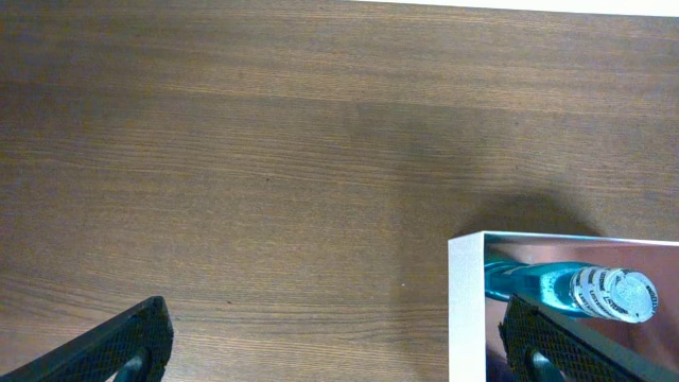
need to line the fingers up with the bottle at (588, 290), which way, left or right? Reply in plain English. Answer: Horizontally, the bottle at (588, 290) is offset from the gripper to the right.
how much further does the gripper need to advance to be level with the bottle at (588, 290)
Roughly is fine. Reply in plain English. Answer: The remaining forward travel before the fingers are even with the bottle at (588, 290) is 4 in.
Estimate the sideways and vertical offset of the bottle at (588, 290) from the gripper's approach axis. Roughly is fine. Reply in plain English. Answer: The sideways and vertical offset from the gripper's axis to the bottle at (588, 290) is 6 in to the right and 3 in down.
